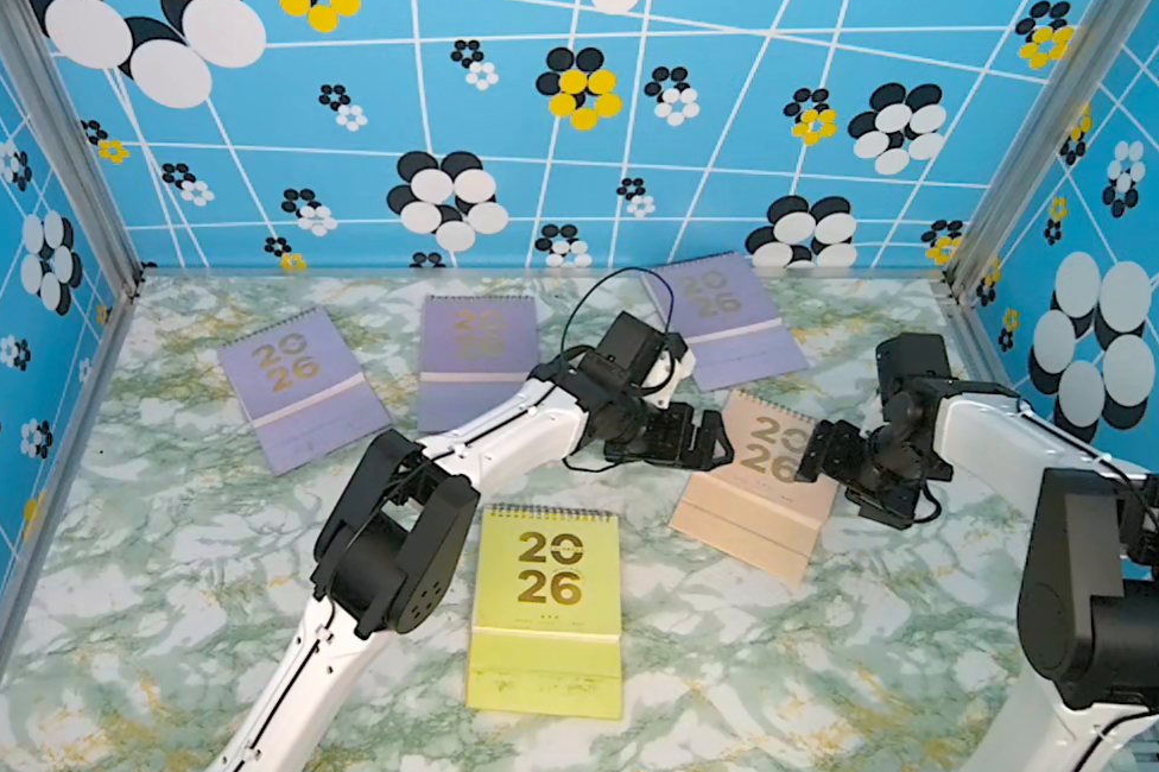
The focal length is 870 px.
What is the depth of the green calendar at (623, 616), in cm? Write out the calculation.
Edges: (621, 512), (625, 719)
Real span ≈ 21.0 cm
Apparent span = √((625 − 621)² + (719 − 512)²) = 207 px
Depth = focal length × real span ÷ apparent span = 870 × 21.0 ÷ 207 = 88.3 cm
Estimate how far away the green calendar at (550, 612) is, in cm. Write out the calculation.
Edges: (546, 716), (553, 509)
Real span ≈ 21.2 cm
Apparent span = √((553 − 546)² + (716 − 509)²) = 207 px
Depth = focal length × real span ÷ apparent span = 870 × 21.2 ÷ 207 = 89.1 cm
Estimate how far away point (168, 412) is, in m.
1.084
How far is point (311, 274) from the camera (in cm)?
124.6
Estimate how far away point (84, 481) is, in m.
1.023
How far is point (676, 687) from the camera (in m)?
0.871
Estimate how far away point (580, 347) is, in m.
0.867
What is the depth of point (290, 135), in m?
1.100
